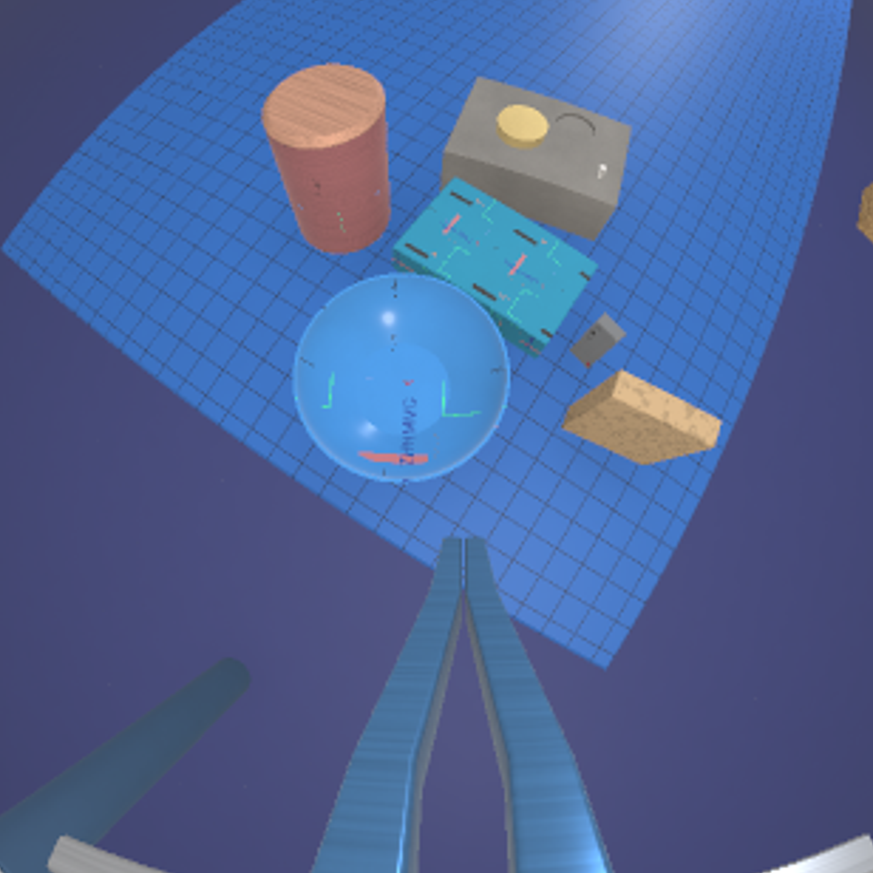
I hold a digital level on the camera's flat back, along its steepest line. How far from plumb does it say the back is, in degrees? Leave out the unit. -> 81
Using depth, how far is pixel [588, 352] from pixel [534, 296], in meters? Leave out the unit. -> 0.050
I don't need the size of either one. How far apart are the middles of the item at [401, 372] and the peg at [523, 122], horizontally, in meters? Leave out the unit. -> 0.191
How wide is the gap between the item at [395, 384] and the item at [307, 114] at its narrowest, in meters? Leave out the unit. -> 0.042
